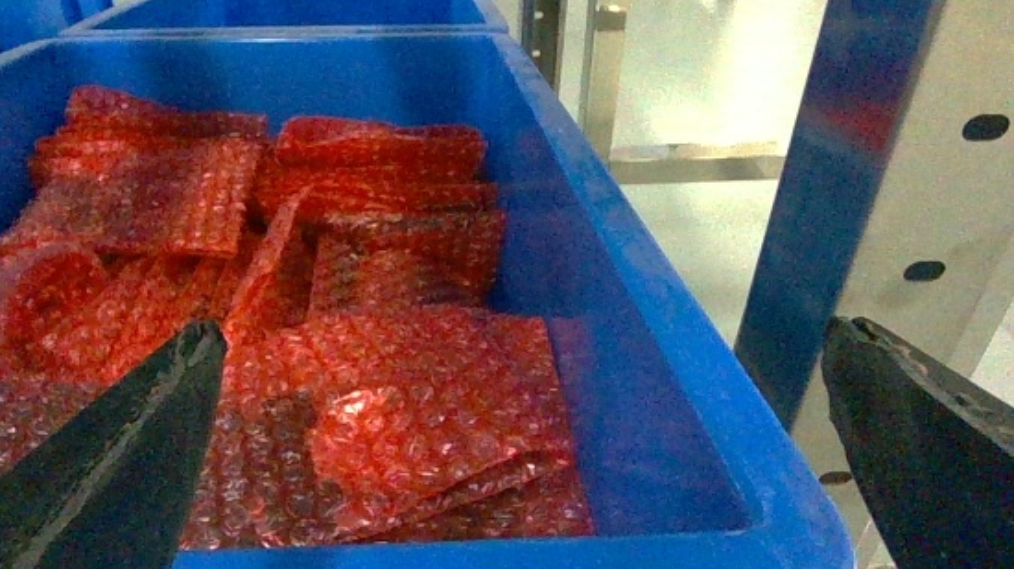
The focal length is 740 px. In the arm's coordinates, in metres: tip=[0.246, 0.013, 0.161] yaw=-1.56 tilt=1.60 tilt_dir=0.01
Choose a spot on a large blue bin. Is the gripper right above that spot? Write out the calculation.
Large blue bin: at (716, 518)
Spot straight below the gripper: (502, 560)
Error right in the picture ≈ 0.044 m
Error up in the picture ≈ 0.019 m
Picture right, in the arm's axes = (cos(yaw), sin(yaw)) = (cos(-1.56), sin(-1.56)) = (0.011, -1.000)
Picture up, in the arm's axes = (-sin(yaw), cos(yaw)) = (1.000, 0.011)
Move = error right · picture right + error up · picture up = 0.044 · (0.011, -1.000) + 0.019 · (1.000, 0.011) = (0.019, -0.044) m
Goal = tip + move = (0.246, 0.013) + (0.019, -0.044) = (0.265, -0.031) m
Distance to move = √(0.019² + (-0.044)²) = 0.048 m
Lined up (within 0.02 m)? 0.048 ≥ 0.02, so no
